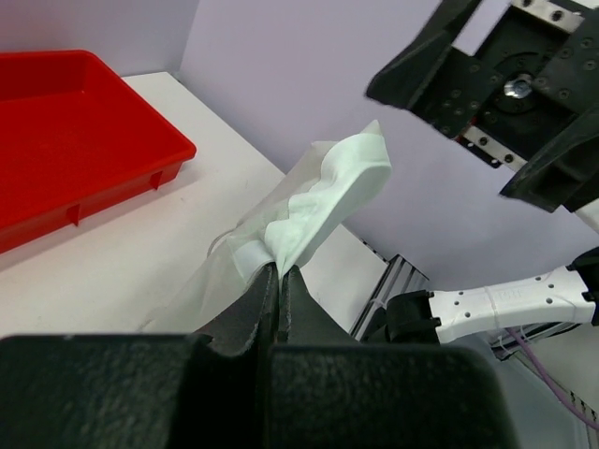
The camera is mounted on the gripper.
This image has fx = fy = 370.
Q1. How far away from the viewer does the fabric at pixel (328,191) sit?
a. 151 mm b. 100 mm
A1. a

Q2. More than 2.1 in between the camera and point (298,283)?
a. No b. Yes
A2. b

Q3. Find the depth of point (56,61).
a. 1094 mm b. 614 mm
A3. b

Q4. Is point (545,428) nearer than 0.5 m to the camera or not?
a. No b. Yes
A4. a

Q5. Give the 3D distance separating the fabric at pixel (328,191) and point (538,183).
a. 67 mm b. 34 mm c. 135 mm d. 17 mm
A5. c

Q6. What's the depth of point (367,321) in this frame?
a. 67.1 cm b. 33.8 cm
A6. a

